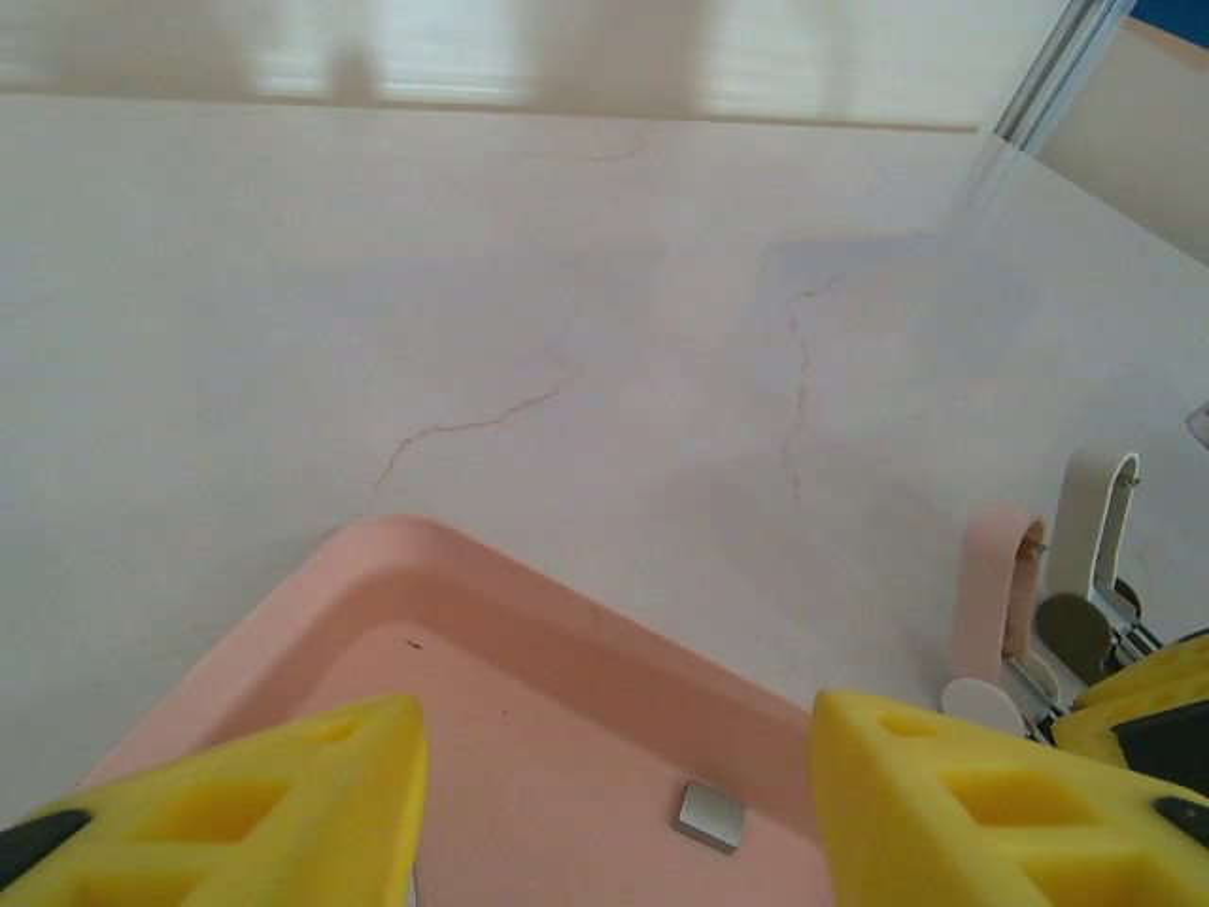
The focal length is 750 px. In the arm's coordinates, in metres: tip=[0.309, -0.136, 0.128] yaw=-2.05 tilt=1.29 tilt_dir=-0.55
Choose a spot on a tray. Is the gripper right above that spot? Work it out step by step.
Tray: pixel (475, 577)
Spot straight below the gripper: below the picture
Gap right in the picture ≈ -0.020 m
Gap up in the picture ≈ 0.081 m
Picture right, in the arm's axes = (cos(yaw), sin(yaw)) = (cos(-2.05), sin(-2.05)) = (-0.461, -0.887)
Picture up, in the arm's axes = (-sin(yaw), cos(yaw)) = (0.887, -0.461)
Move = gap right * picture right + gap up * picture up = -0.020 * (-0.461, -0.887) + 0.081 * (0.887, -0.461) = (0.081, -0.020) m
Target = tip + move = (0.309, -0.136) + (0.081, -0.020) = (0.390, -0.156) m
Length of the move = sqrt(0.081^2 + (-0.020)^2) = 0.083 m
Lined up (within 0.02 m)? 0.083 >= 0.02, so no
